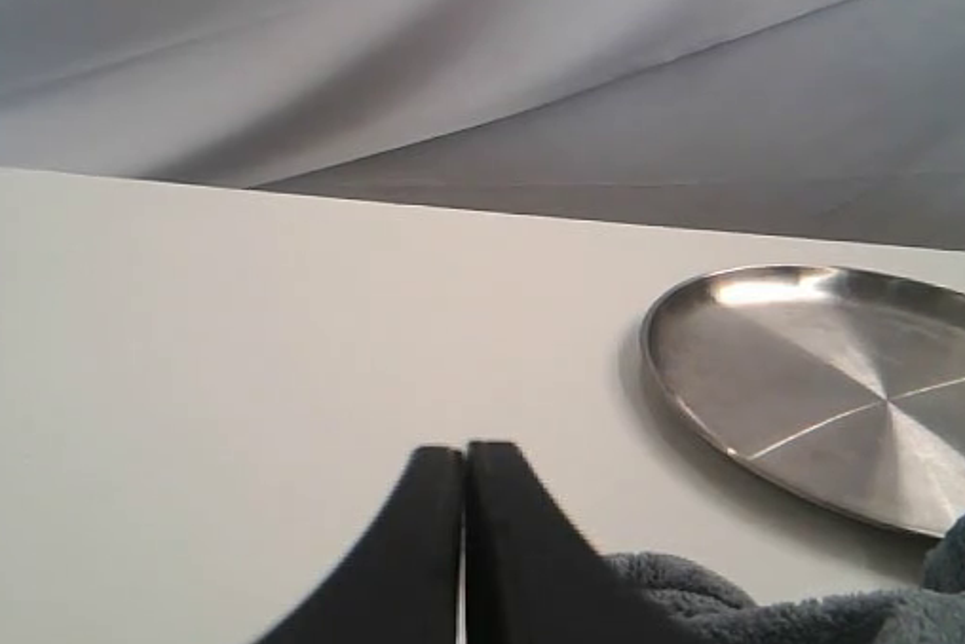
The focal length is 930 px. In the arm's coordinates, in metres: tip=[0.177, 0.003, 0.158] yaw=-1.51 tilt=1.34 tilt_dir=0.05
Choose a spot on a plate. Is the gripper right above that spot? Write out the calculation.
Plate: pixel (861, 392)
Where the gripper would land: below the image
Gap right in the image ≈ 0.226 m
Gap up in the image ≈ 0.306 m
Image right, in the arm's axes = (cos(yaw), sin(yaw)) = (cos(-1.51), sin(-1.51)) = (0.061, -0.998)
Image up, in the arm's axes = (-sin(yaw), cos(yaw)) = (0.998, 0.061)
Move = gap right · image right + gap up · image up = 0.226 · (0.061, -0.998) + 0.306 · (0.998, 0.061) = (0.319, -0.207) m
Target = tip + move = (0.177, 0.003) + (0.319, -0.207) = (0.496, -0.204) m
Length of the move = √(0.319² + (-0.207)²) = 0.380 m
Lined up (within 0.02 m)? 0.380 ≥ 0.02, so no
